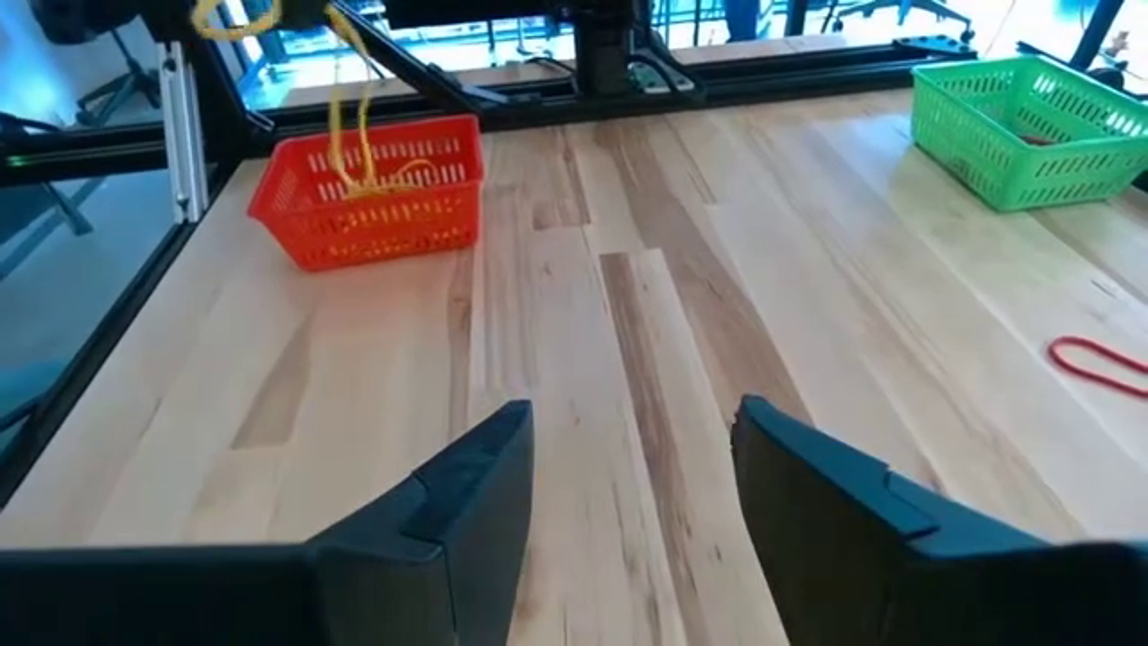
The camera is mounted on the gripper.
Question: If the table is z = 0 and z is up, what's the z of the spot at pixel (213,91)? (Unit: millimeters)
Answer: 64 millimetres

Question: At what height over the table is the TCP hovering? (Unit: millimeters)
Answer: 153 millimetres

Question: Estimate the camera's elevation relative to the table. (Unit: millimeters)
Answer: 242 millimetres

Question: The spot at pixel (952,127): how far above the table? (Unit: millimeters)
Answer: 35 millimetres

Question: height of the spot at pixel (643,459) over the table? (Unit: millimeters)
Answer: 0 millimetres

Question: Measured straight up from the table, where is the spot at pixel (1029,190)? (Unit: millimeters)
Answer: 21 millimetres

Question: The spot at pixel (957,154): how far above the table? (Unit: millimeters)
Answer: 19 millimetres

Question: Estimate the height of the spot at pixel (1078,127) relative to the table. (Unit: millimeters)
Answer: 28 millimetres

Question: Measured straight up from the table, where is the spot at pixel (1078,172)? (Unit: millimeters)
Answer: 32 millimetres

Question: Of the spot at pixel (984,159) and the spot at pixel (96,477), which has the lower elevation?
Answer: The spot at pixel (96,477)

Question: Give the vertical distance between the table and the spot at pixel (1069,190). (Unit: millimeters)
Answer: 17 millimetres

